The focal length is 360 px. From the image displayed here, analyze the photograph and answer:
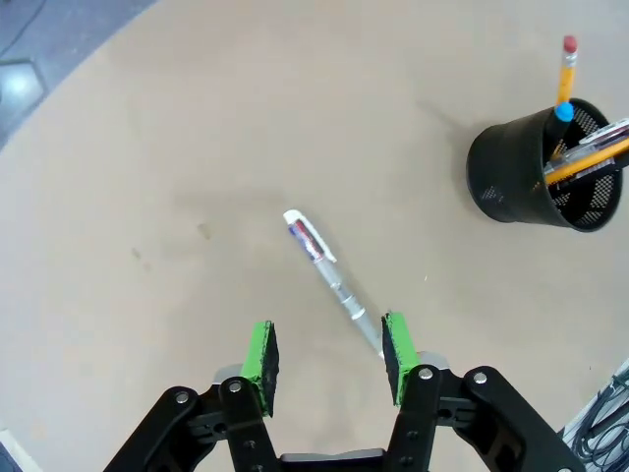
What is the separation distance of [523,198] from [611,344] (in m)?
0.273

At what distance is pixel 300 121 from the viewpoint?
0.249 metres

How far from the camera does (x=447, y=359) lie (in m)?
0.273

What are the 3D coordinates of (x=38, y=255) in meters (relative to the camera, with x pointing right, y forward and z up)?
(-0.239, 0.244, -0.012)

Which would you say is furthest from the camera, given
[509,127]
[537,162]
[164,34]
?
[164,34]

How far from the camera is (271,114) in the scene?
247 mm

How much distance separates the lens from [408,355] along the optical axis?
0.374 ft

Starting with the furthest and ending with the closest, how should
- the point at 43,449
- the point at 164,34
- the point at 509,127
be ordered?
the point at 43,449, the point at 164,34, the point at 509,127

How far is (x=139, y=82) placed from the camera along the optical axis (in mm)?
237

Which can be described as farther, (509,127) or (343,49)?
(343,49)

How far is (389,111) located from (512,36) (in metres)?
0.151

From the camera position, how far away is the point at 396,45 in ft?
0.808

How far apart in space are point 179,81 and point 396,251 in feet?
0.690

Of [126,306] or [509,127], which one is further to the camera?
[126,306]

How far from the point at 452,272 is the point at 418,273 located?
3.0 centimetres

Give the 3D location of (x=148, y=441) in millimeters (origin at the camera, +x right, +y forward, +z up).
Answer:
(-44, 78, -53)

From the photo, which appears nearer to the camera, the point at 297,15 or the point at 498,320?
the point at 297,15

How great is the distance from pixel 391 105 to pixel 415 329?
0.174m

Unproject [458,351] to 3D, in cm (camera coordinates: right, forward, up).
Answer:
(12.1, 27.3, -9.3)

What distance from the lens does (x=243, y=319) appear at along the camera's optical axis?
0.260 meters

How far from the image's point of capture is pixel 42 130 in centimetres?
23.4

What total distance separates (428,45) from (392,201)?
0.435ft

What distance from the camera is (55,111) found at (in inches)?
9.19
